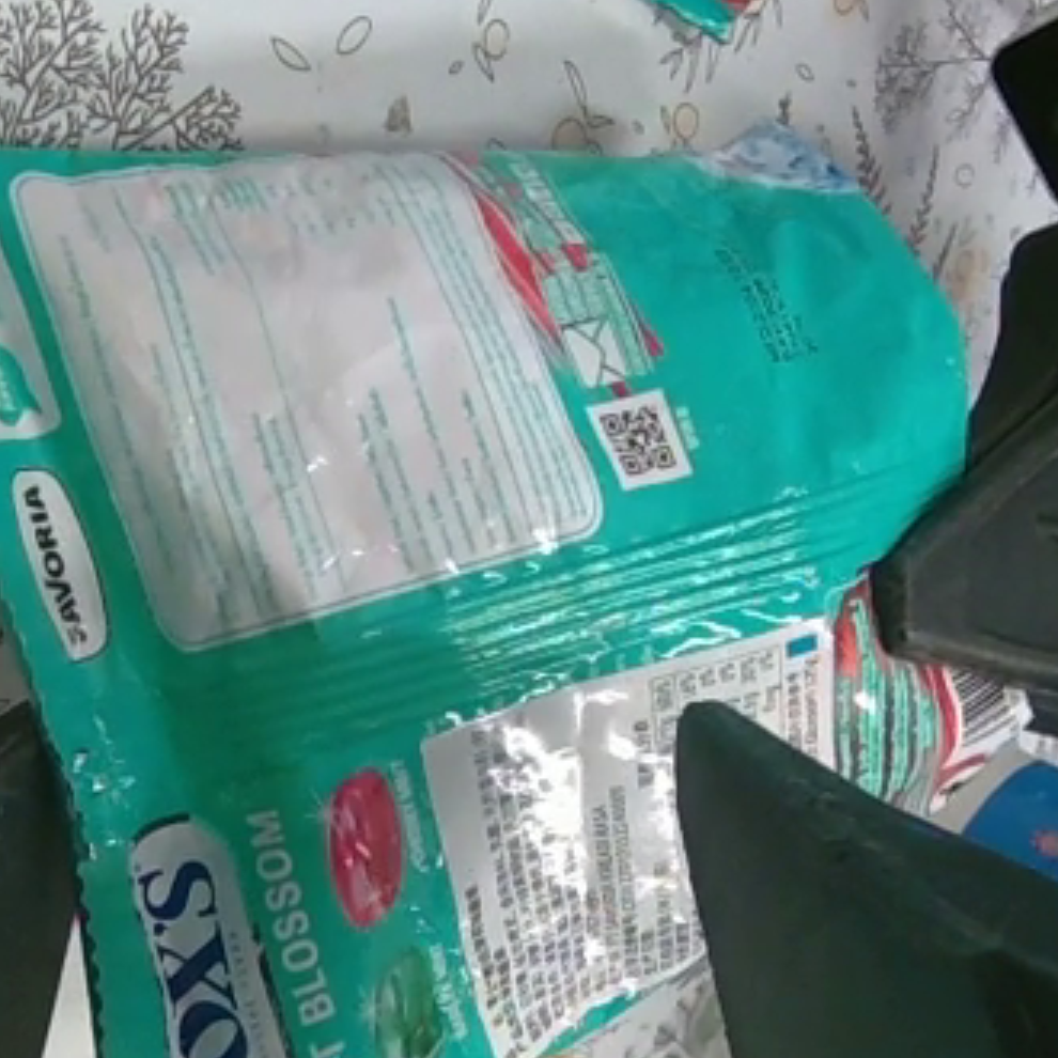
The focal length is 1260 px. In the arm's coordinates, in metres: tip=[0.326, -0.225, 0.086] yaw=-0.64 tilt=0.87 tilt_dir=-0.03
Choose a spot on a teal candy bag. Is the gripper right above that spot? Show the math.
Teal candy bag: at (389, 479)
Where the gripper would land: (383, 724)
Error right in the picture ≈ 0.004 m
Error up in the picture ≈ 0.029 m
Picture right, in the arm's axes = (cos(yaw), sin(yaw)) = (cos(-0.64), sin(-0.64)) = (0.802, -0.597)
Picture up, in the arm's axes = (-sin(yaw), cos(yaw)) = (0.597, 0.802)
Move = error right * picture right + error up * picture up = 0.004 * (0.802, -0.597) + 0.029 * (0.597, 0.802) = (0.021, 0.021) m
Target = tip + move = (0.326, -0.225) + (0.021, 0.021) = (0.347, -0.204) m
Distance to move = sqrt(0.021^2 + 0.021^2) = 0.030 m
Lined up (within 0.02 m)? 0.030 >= 0.02, so no
